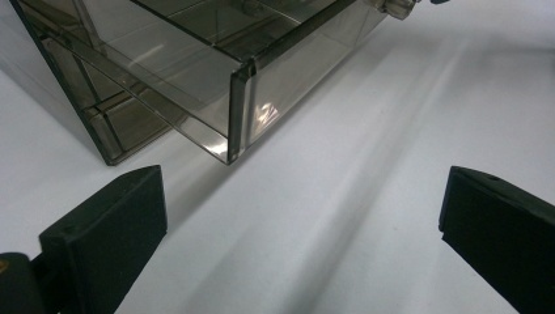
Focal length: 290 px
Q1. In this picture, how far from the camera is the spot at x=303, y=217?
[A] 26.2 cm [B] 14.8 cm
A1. B

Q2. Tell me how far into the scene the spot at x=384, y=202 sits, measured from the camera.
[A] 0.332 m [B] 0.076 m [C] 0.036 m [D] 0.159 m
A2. D

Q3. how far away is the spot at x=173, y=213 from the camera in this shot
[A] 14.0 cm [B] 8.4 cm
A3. A

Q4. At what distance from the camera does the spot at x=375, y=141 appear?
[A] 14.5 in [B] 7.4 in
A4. B

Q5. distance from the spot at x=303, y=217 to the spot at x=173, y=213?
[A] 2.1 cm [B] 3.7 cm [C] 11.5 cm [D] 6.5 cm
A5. D

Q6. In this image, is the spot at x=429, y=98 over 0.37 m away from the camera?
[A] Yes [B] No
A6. B

